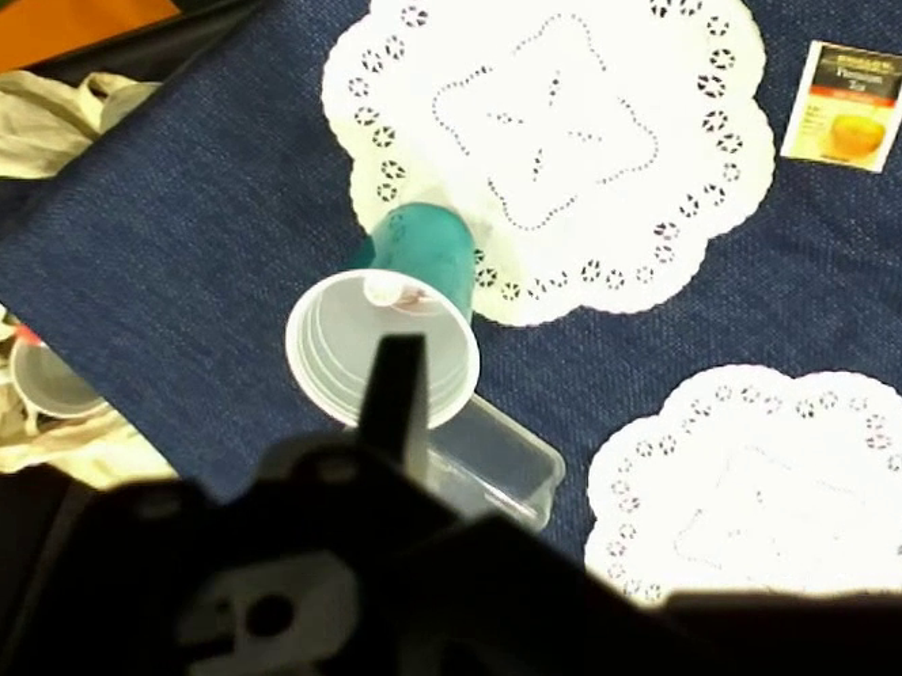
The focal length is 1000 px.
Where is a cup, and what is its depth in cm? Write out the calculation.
Position in the image: (404, 289)
Edge pixels: (290, 315), (470, 315)
Span in pixels = 470 - 290 = 180 px
Physical span ≈ 9.4 cm
Distance = focal length × physical span / span in pixels = 1000 × 9.4 / 180 = 52.2 cm
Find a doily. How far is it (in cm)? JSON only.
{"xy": [542, 76], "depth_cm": 54.4}
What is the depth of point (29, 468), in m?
0.939
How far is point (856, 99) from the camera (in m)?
0.529
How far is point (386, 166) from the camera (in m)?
0.577
